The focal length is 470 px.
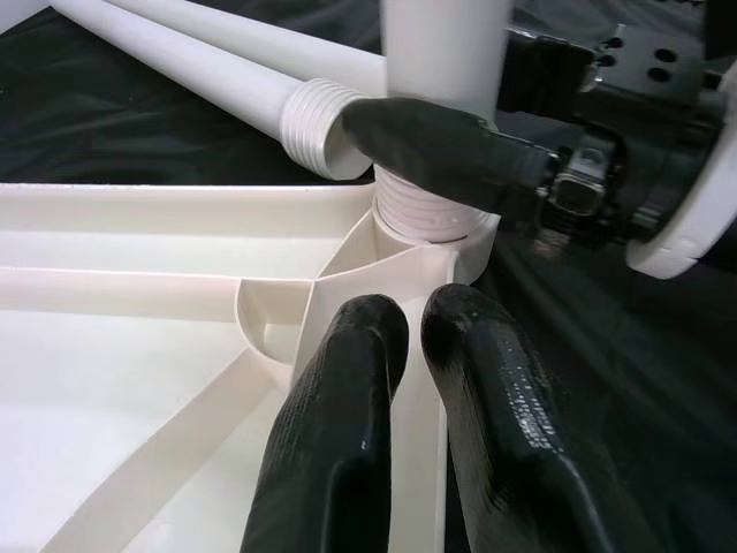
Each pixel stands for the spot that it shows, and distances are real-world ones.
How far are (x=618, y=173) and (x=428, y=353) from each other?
0.260ft

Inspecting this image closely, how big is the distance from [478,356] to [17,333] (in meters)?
0.261

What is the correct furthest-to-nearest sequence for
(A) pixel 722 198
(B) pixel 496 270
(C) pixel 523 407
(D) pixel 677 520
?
1. (B) pixel 496 270
2. (D) pixel 677 520
3. (A) pixel 722 198
4. (C) pixel 523 407

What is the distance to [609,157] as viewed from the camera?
129mm

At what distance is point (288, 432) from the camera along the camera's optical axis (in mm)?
63

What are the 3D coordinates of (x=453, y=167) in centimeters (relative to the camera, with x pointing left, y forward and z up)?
(-2.4, 13.3, 3.1)

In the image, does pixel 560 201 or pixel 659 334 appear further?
pixel 659 334

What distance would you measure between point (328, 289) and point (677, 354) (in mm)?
158

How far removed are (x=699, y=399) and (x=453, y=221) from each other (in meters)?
0.129

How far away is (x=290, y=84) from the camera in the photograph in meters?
0.250

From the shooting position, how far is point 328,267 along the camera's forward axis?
20.2 centimetres

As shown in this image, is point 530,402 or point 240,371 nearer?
point 530,402

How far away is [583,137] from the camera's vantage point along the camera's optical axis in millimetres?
133

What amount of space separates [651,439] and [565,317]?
6.2cm

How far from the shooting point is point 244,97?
27.2 centimetres

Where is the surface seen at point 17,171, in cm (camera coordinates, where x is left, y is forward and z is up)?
(26.0, 34.6, 8.0)

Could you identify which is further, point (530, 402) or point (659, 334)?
point (659, 334)

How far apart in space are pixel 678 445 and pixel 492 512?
0.169 m

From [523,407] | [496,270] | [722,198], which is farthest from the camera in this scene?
[496,270]

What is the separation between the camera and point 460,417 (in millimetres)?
74

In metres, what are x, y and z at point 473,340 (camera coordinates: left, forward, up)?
(-0.017, 0.074, -0.010)

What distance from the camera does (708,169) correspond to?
11.8 cm

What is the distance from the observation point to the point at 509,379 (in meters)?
0.065
